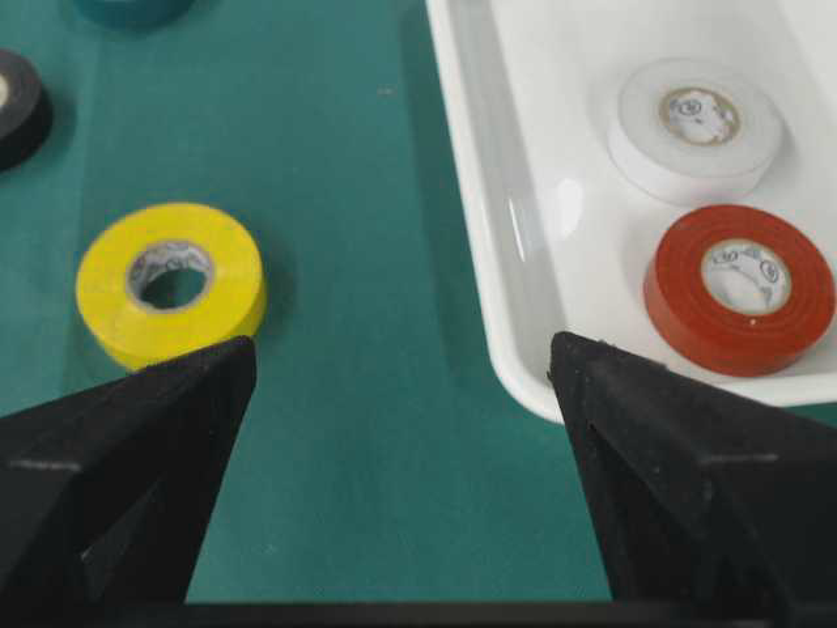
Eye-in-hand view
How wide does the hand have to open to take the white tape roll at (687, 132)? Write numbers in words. Three inches.
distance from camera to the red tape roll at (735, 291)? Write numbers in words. Fourteen inches.
